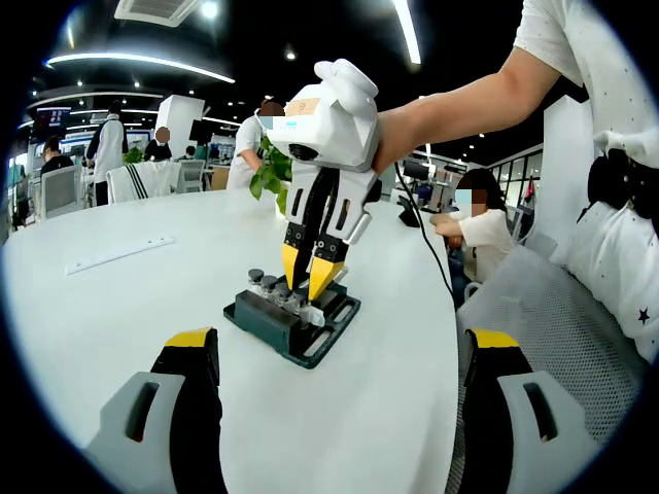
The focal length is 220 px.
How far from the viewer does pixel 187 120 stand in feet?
13.563

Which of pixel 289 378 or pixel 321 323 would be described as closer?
pixel 289 378

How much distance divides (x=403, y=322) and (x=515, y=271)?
0.650 ft

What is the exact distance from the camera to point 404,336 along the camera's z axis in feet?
0.876

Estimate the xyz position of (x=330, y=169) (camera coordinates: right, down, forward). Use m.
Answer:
(-0.007, -0.065, 0.196)

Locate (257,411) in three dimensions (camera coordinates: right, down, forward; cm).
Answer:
(-6.8, 14.6, 13.4)

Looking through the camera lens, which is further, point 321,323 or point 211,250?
point 211,250

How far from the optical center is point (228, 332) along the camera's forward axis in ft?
0.706

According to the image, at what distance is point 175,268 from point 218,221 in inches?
12.10

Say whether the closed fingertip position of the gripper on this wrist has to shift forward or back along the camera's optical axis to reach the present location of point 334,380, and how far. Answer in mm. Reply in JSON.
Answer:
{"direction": "forward", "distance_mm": 70}

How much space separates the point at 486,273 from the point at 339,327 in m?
1.009

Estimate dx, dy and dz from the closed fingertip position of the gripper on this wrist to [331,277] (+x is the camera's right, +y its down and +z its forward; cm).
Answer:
(-1.0, -2.4, 8.2)

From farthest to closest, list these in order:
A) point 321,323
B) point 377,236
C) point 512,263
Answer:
1. point 377,236
2. point 512,263
3. point 321,323

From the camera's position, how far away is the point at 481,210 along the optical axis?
900 millimetres

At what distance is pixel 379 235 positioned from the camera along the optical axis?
0.744 m

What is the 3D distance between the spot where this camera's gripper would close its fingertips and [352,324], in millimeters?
174

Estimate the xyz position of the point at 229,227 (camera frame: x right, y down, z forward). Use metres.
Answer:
(-0.301, -0.032, 0.551)

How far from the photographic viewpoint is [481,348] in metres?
0.073

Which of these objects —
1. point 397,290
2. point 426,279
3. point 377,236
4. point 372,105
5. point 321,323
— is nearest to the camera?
point 372,105

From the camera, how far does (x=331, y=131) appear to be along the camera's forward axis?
12.6 centimetres

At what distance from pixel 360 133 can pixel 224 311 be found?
0.250m

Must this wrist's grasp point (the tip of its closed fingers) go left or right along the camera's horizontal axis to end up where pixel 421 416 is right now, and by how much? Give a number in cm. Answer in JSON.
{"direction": "right", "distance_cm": 7.6}

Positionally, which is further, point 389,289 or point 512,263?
point 389,289

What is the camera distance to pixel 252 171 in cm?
147.6

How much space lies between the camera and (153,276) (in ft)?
0.862

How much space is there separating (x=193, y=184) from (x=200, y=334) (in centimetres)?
323.1

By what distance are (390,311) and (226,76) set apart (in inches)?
207.12
